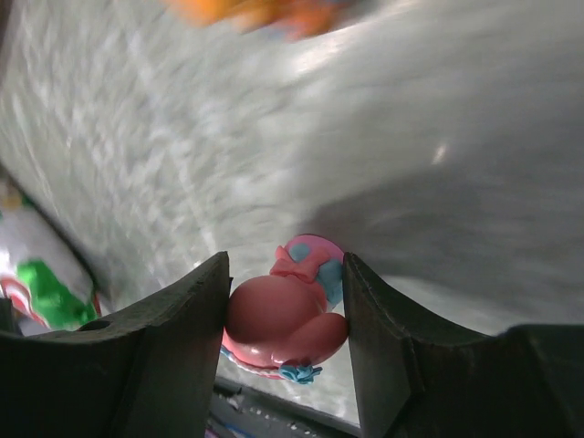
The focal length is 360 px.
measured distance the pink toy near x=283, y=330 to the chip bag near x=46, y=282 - 0.377 m
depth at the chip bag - 0.386 m
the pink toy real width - 0.042 m
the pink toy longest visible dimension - 0.060 m
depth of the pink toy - 0.125 m
